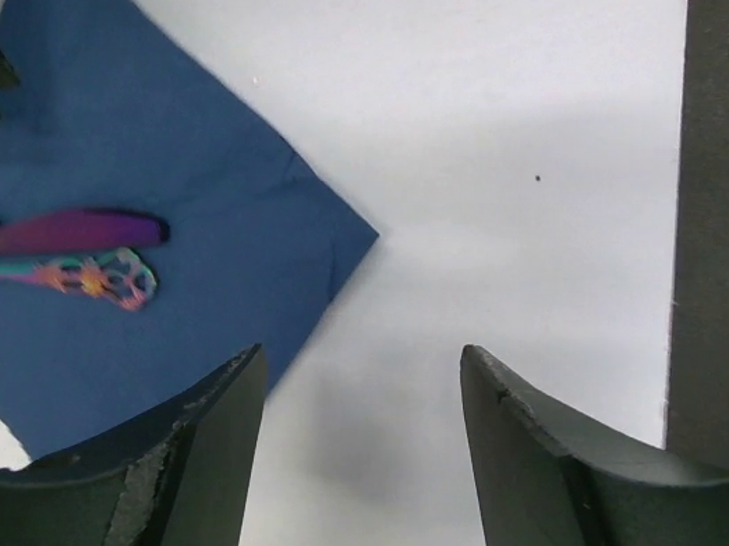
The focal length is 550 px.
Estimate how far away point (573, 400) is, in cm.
16.5
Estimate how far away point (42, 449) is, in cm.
25.3
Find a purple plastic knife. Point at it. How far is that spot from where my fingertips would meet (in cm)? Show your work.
Where the fingertips would meet: at (360, 361), depth ≈ 14.9 cm
Purple plastic knife: at (73, 230), depth ≈ 22.6 cm
Ahead = object depth - fingertip depth = 22.6 - 14.9 = 7.7 cm
Right of the fingertips ≈ -12.1 cm
Down from the fingertips ≈ -4.5 cm
Total distance = √(ahead² + right² + down²) = √(7.7² + (-12.1)² + (-4.5)²) = 15.0 cm
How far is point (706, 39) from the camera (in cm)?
14.3
